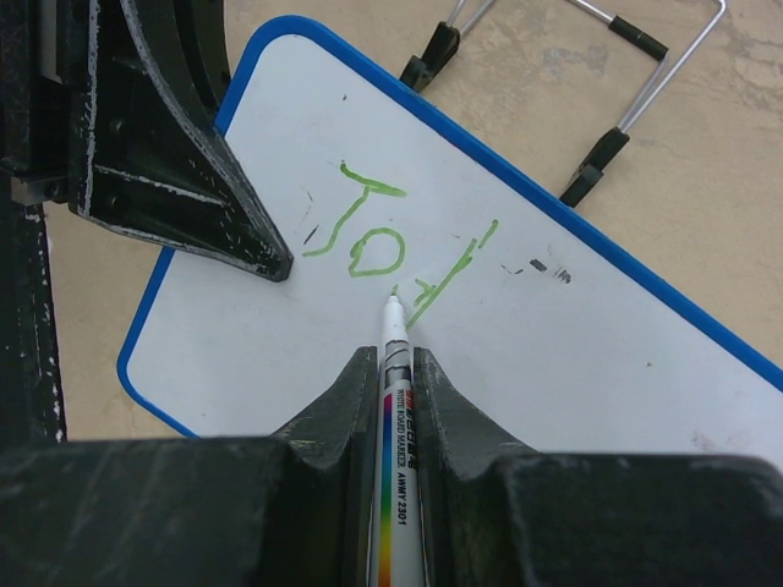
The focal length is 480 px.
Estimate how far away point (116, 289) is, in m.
0.348
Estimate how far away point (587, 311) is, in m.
0.176
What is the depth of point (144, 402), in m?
0.241
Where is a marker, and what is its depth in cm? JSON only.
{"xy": [398, 553], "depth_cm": 9.2}
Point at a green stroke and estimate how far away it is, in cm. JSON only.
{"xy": [357, 250], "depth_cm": 18.6}
